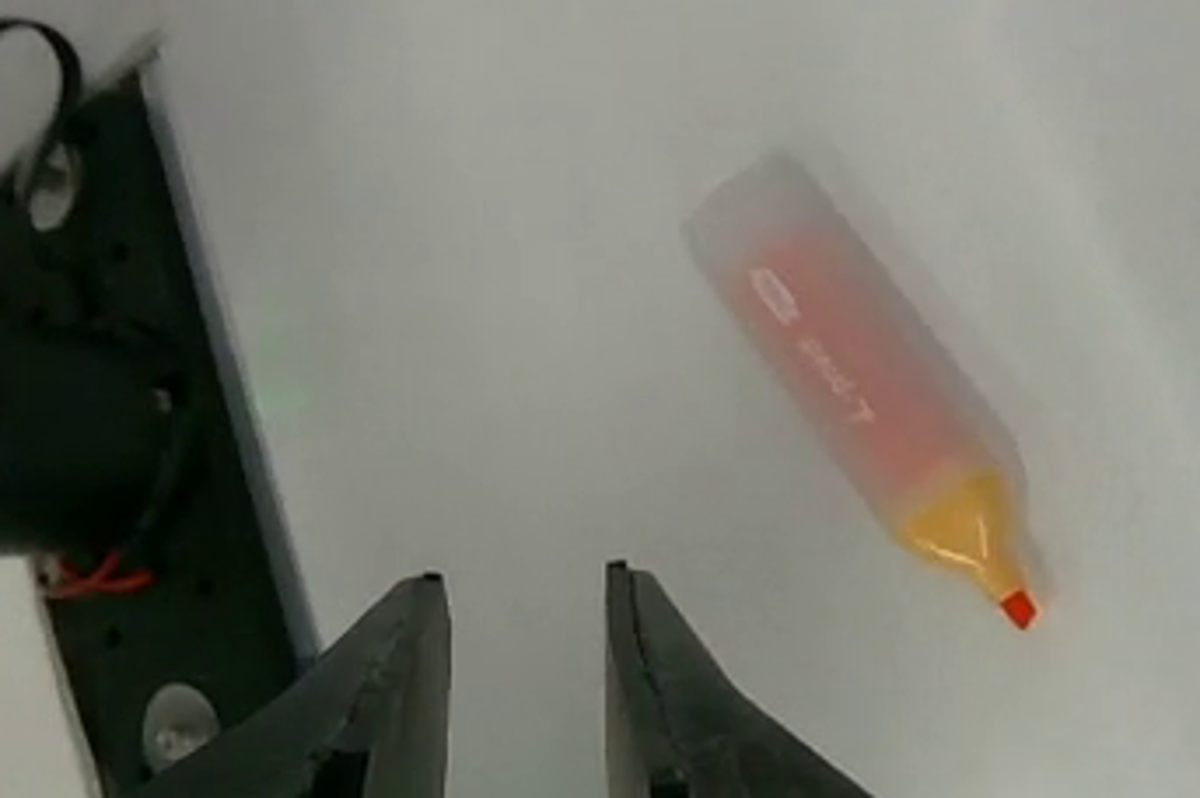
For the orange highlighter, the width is 3 centimetres.
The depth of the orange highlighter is 28 centimetres.
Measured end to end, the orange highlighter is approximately 11 centimetres.
